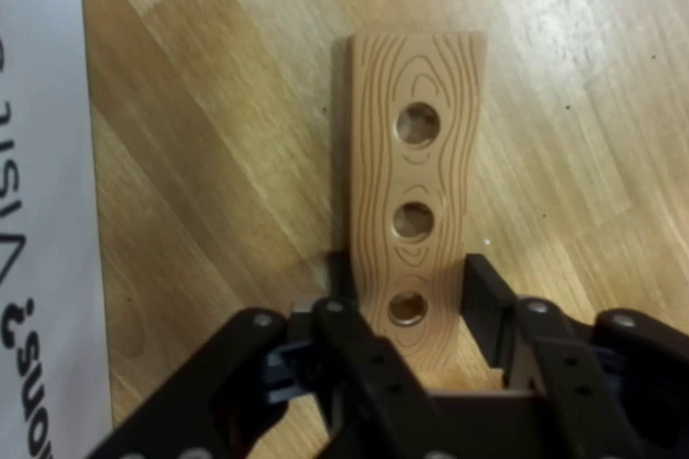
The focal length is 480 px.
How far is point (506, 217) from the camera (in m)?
0.16
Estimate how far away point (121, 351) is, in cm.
17.2
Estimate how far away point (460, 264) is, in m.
0.15
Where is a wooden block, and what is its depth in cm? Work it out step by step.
Location: (415, 176)
Endpoints: (349, 194), (466, 204)
Span in pixels = √((466 − 349)² + (204 − 194)²) = 117 px
True span ≈ 3.6 cm
Distance from the camera = focal length × true span ÷ span in pixels = 480 × 3.6 ÷ 117 = 14.8 cm
